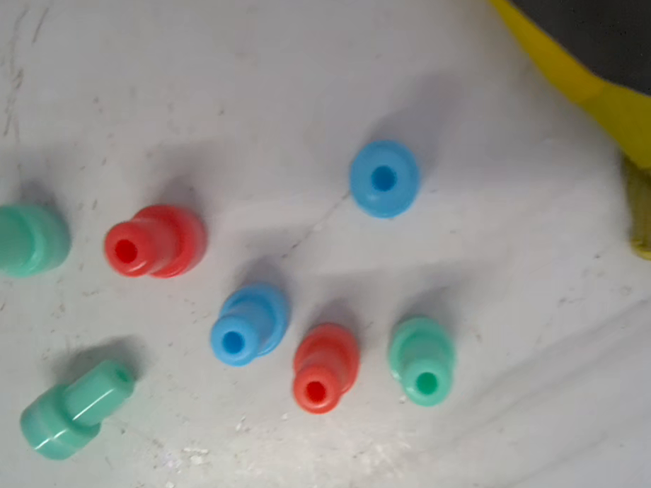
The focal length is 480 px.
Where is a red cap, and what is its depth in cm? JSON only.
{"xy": [156, 246], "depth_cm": 16.2}
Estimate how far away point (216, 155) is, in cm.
18.7
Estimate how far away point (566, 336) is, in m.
0.195
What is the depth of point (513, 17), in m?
0.157
